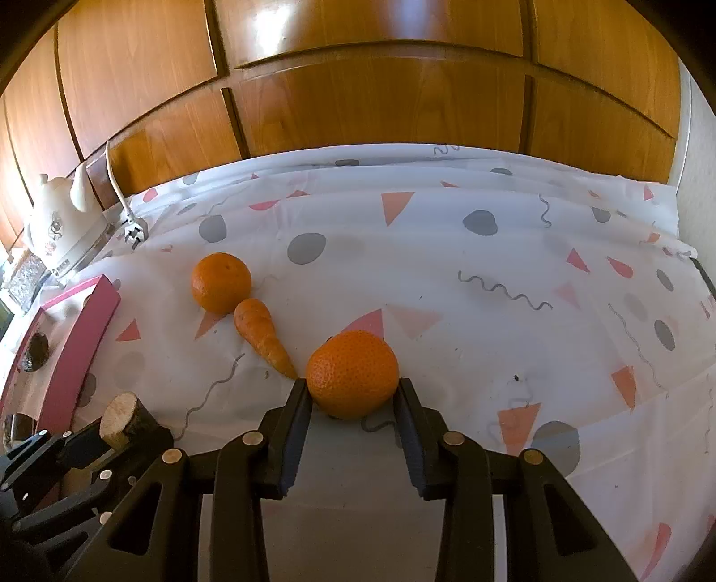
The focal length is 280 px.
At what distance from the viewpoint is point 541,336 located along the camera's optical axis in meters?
0.131

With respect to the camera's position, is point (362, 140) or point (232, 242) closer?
point (232, 242)

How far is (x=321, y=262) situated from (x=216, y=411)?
0.117m

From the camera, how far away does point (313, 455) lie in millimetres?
106

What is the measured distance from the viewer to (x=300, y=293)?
17.1 centimetres

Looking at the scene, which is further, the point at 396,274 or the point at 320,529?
the point at 396,274

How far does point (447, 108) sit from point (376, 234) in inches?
8.65

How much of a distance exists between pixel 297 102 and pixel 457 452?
37.1 cm

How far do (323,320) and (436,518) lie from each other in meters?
0.117

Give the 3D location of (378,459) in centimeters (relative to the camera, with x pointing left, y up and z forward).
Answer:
(-1.1, -6.1, 10.2)

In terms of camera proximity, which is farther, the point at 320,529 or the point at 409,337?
the point at 409,337

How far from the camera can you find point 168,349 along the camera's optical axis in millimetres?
150

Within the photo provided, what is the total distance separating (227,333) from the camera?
156 millimetres

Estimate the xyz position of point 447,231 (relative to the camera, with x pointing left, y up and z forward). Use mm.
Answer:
(-73, 62, 195)

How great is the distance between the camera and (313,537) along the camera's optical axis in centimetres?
8.1

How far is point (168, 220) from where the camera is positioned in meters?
0.290

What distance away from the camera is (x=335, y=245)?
195 millimetres

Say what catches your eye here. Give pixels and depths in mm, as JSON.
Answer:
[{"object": "carrot", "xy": [263, 336], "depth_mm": 138}]
